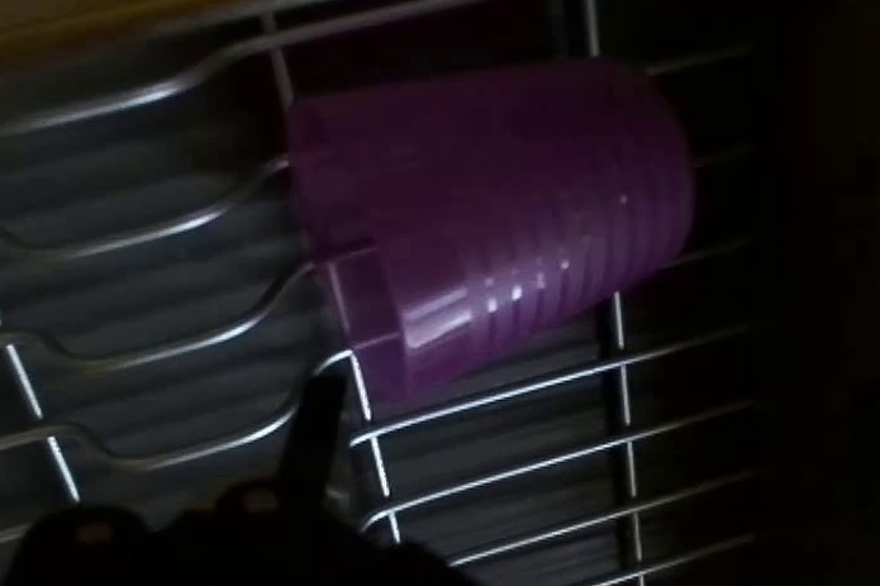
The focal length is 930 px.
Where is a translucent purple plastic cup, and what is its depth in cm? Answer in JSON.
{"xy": [491, 184], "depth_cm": 20.0}
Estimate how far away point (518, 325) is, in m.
0.21
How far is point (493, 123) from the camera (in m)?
0.21
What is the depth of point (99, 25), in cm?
15.9
